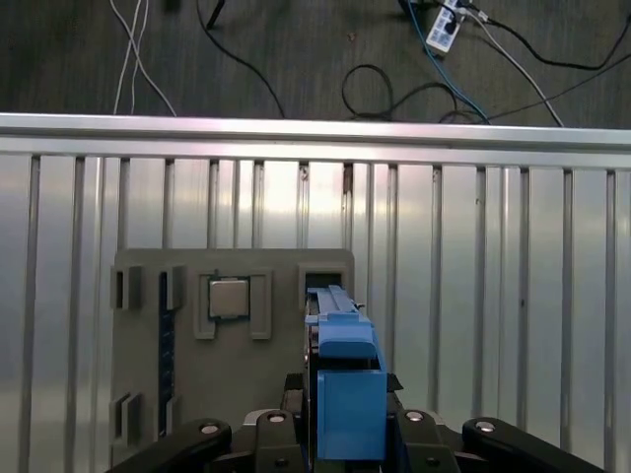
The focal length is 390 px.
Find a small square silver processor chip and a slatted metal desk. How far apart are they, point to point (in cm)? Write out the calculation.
Small square silver processor chip: at (229, 296), depth ≈ 32.6 cm
Slatted metal desk: at (493, 296), depth ≈ 34.8 cm
Difference across the image ≈ 23.1 cm
Depth difference = 34.8 − 32.6 = 2.2 cm
Straight-line distance = √(difference across the image² + depth difference²) = √(23.1² + 2.2²) = 23.2 cm
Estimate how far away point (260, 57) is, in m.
1.194
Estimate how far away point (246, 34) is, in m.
1.195
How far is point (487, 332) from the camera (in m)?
0.347
